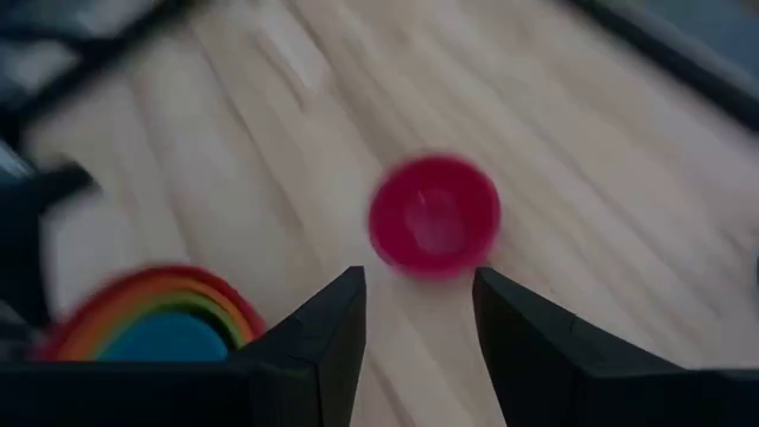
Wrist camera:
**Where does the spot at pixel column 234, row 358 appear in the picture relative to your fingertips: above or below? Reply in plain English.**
In the picture, the spot at pixel column 234, row 358 is below the fingertips.

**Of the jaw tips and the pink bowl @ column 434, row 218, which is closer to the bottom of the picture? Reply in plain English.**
The jaw tips are nearer the bottom of the picture than the pink bowl @ column 434, row 218.

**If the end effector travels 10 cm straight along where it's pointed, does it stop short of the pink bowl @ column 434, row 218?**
yes

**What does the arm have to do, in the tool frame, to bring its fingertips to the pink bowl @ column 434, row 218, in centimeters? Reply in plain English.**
You'd move 4.0 cm to the right, 7.8 cm down and 25.2 cm forward.

